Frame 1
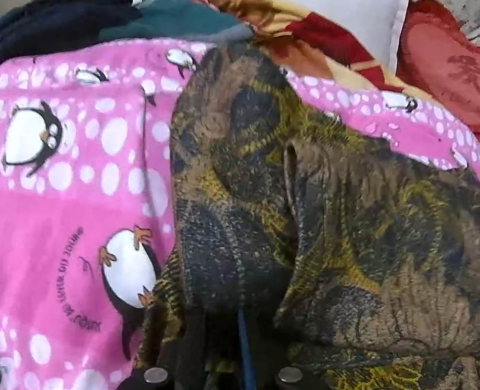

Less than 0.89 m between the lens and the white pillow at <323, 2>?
yes
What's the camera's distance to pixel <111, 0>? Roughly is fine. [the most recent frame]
0.38 m
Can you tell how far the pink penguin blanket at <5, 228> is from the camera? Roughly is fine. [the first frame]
0.14 m
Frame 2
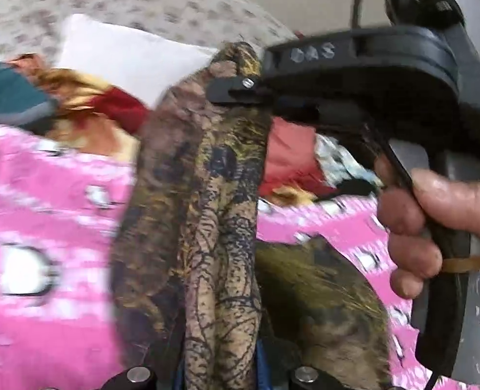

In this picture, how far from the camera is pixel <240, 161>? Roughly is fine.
0.13 m
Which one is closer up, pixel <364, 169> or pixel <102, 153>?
pixel <102, 153>
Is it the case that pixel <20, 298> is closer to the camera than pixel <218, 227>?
no
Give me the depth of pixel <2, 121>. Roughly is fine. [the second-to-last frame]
0.15 m
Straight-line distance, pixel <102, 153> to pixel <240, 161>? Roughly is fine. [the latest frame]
0.46 m
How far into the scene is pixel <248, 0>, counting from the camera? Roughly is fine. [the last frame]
0.81 m
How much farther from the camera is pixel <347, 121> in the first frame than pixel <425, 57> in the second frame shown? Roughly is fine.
0.26 m
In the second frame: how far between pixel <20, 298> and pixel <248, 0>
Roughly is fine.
0.96 m
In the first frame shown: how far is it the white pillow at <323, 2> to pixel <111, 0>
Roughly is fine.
0.41 m
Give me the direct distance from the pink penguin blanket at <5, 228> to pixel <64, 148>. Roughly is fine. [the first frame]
0.06 m
